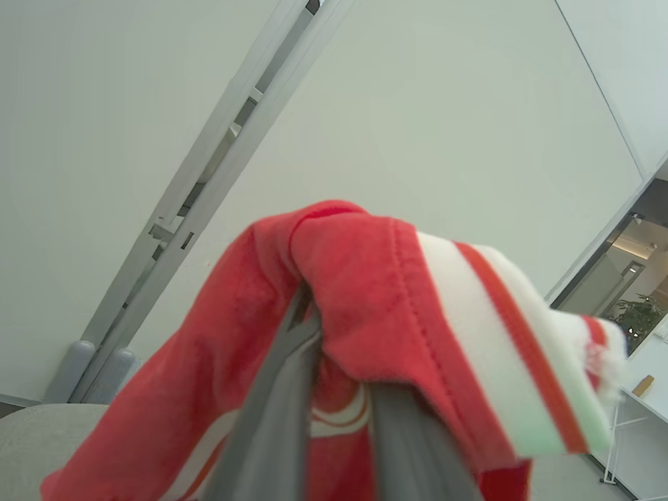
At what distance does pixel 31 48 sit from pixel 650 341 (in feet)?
13.945

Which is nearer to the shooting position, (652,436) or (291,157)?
(291,157)

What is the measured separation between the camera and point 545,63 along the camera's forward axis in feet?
2.373

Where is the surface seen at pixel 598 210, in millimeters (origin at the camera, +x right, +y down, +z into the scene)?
(751, -114, 1023)

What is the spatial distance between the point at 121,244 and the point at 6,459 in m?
0.333

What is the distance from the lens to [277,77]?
0.548 m

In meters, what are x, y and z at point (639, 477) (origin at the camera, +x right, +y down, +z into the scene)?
(2.445, 1.815, 2.825)

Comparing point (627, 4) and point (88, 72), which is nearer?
point (88, 72)

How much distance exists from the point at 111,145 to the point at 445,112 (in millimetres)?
572

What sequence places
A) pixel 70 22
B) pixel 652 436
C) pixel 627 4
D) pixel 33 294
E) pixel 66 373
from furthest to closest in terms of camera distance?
1. pixel 652 436
2. pixel 627 4
3. pixel 66 373
4. pixel 33 294
5. pixel 70 22

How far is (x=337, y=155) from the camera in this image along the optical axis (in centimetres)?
64.3

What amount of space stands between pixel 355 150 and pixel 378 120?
0.217 ft

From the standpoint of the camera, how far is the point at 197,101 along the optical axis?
525 millimetres

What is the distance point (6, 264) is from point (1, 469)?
33.8 cm

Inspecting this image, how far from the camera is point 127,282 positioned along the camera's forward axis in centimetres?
60.7

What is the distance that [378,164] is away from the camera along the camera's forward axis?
681mm

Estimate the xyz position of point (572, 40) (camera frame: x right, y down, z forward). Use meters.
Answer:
(0.488, -0.430, 0.725)

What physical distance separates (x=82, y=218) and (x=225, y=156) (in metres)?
0.235

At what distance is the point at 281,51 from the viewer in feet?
1.753

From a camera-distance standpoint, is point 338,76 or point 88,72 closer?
point 88,72

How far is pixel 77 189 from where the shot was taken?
20.24 inches

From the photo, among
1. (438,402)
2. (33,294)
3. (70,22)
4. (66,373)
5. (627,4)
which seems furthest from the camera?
(627,4)

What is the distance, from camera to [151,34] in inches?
18.33
